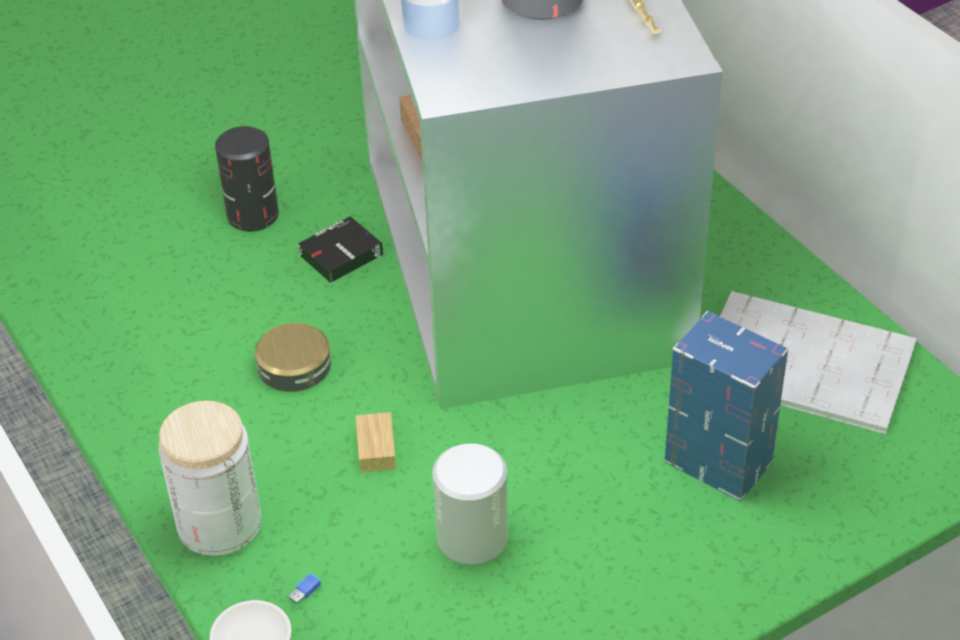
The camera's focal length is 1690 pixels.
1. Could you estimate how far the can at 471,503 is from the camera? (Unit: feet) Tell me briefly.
5.4 ft or so.
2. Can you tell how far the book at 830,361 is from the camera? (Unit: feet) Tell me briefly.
Looks like 6.3 ft.
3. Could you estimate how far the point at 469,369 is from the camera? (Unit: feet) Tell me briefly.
Around 6.1 ft.
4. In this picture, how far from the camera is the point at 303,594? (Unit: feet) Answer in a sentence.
It's roughly 5.6 ft from the lens.
